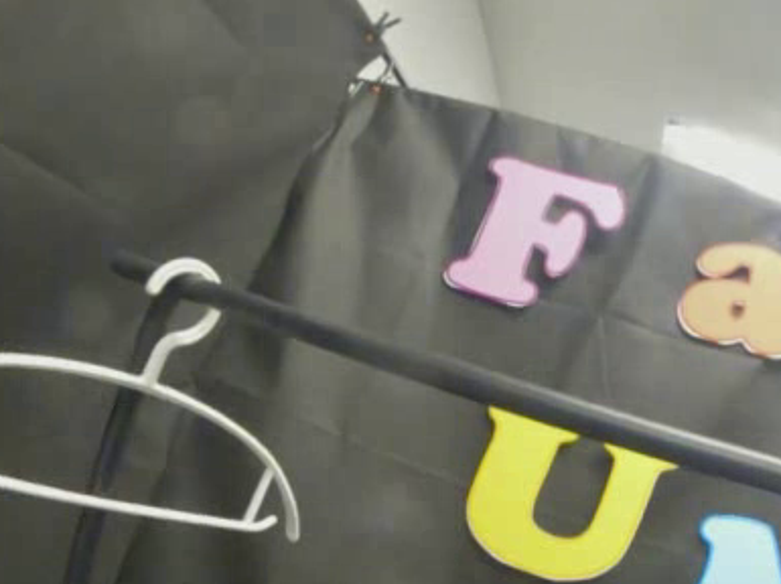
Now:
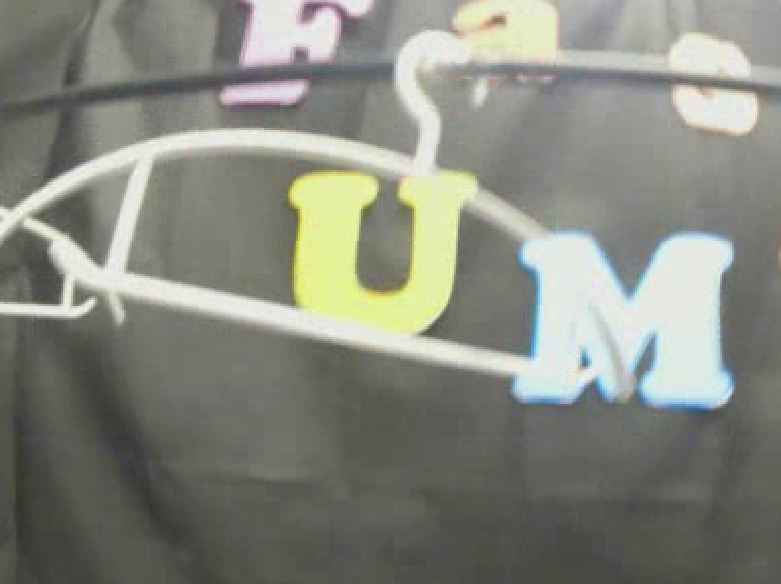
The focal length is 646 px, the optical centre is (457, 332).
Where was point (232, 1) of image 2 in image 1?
[479, 168]
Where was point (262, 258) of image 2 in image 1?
[442, 458]
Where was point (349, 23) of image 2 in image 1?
[596, 234]
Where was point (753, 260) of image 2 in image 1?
out of view
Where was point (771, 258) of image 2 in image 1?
out of view
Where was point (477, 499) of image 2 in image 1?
out of view
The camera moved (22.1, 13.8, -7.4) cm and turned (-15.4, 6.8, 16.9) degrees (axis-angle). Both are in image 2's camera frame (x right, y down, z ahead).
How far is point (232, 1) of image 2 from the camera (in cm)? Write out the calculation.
In image 1: (479, 168)
Lens distortion: too large to triangulate
Depth by eye ≈ 121.5 cm
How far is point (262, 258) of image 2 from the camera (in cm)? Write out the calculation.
In image 1: (442, 458)
Lens distortion: too large to triangulate
Depth by eye ≈ 115.4 cm
